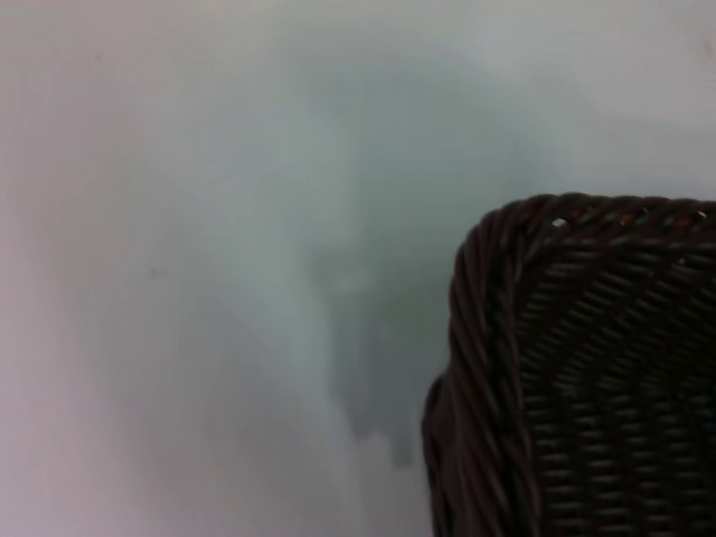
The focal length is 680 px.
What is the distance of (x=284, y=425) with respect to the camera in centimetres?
26.2

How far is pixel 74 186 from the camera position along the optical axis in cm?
27.9

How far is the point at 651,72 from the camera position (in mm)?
393

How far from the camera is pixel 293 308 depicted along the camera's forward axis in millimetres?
282

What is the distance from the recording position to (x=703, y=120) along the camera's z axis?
1.271ft

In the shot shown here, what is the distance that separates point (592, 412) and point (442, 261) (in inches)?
3.48

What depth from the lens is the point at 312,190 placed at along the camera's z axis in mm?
306

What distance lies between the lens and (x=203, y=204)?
0.29 m

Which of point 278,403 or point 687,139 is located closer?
point 278,403

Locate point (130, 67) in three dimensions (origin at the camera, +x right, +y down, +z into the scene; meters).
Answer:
(-0.098, -0.091, 0.307)

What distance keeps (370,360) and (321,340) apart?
0.02 metres

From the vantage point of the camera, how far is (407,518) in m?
0.26

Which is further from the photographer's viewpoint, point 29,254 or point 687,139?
point 687,139

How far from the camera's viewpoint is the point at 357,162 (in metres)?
0.32

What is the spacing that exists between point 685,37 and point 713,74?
0.094 feet

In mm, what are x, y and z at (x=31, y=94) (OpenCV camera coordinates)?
(-135, -75, 291)

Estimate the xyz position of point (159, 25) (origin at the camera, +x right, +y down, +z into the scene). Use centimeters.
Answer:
(-8.9, -11.5, 32.0)

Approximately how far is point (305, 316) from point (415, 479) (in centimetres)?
7.8

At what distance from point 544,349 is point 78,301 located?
181 mm

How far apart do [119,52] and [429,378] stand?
0.20 m
